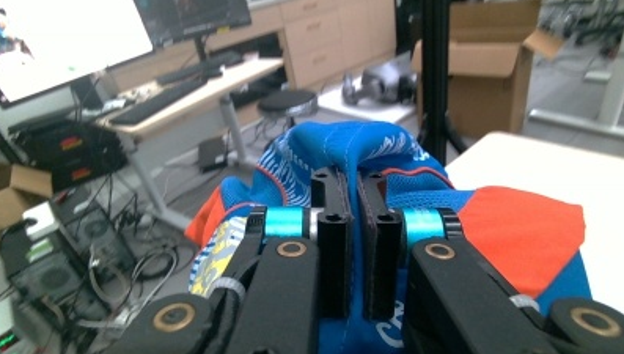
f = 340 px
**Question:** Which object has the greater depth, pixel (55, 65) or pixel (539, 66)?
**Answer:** Pixel (539, 66)

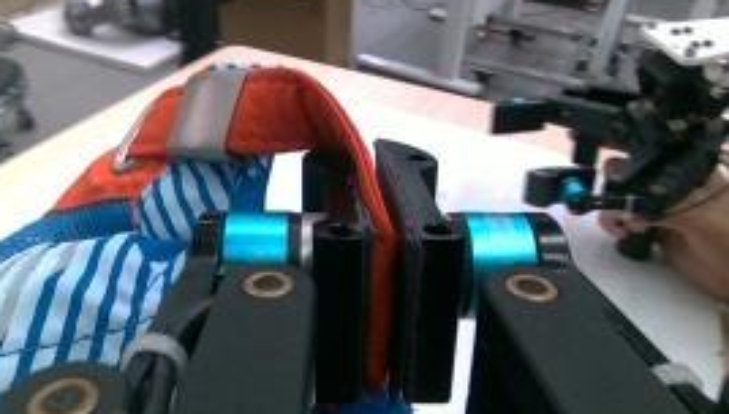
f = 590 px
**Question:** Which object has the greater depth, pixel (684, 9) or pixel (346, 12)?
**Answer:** Pixel (684, 9)

